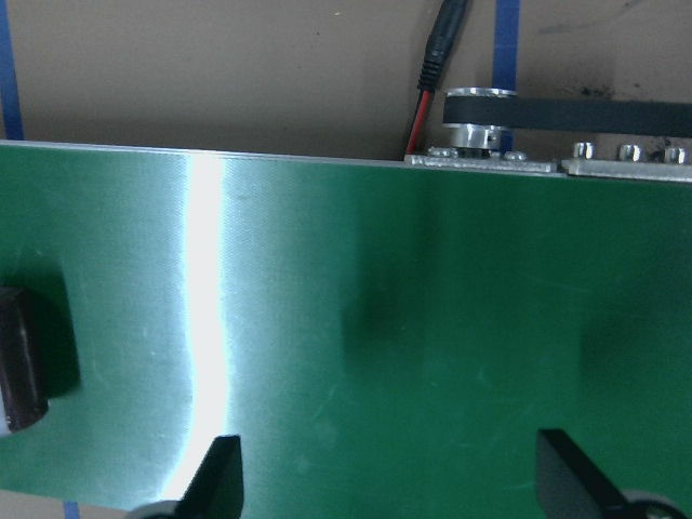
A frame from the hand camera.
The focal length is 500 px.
1. How far do you reckon the surface at (191, 228) is from the surface at (444, 274)? Round it.
9 cm
2. From where this photo was taken, how far away is the surface at (497, 340)? Round it.
17 cm
3. The surface at (396, 102) and the surface at (191, 228): which of them is farther from the lens?
the surface at (396, 102)
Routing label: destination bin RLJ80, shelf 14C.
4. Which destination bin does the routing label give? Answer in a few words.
Bin RLJ80
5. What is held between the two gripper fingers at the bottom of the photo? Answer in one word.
Nothing
6. From the camera, how far is the spot located at (22, 357)? Round it.
19 cm
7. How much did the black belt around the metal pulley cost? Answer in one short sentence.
The photo can't show what the belt cost.
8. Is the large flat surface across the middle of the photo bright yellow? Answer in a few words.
No, it's green.
